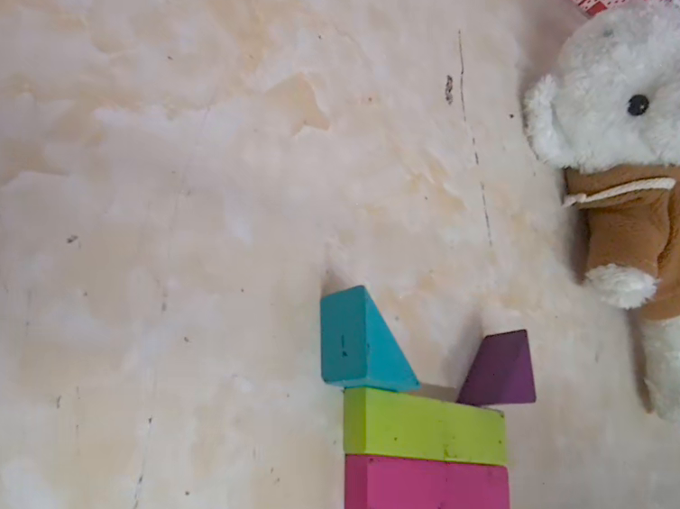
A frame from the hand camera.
From the camera's spot, on which side of the purple wedge at (501, 373) should I tell someone to look for the teal wedge at (361, 340), right or left?
left
Told to pick the object farther left in the photo, which should the robot choose: the teal wedge at (361, 340) or the purple wedge at (501, 373)?
the teal wedge
